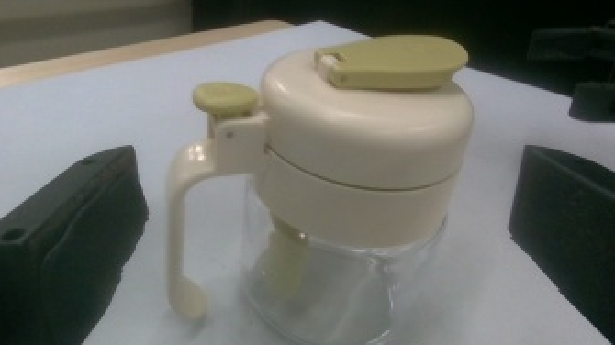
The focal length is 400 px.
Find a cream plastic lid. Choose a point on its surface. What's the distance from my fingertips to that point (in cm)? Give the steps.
Where the fingertips would meet: at (320, 158), depth ≈ 11.2 cm
Cream plastic lid: at (371, 133), depth ≈ 11.7 cm
Forward = object depth - fingertip depth = 11.7 - 11.2 = 0.5 cm
Right of the fingertips ≈ 1.5 cm
Down from the fingertips ≈ -0.7 cm
Straight-line distance = √(forward² + right² + down²) = √(0.5² + 1.5² + (-0.7)²) = 1.7 cm
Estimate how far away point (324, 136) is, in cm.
12.0
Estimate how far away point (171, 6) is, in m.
1.722
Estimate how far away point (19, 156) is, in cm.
26.7
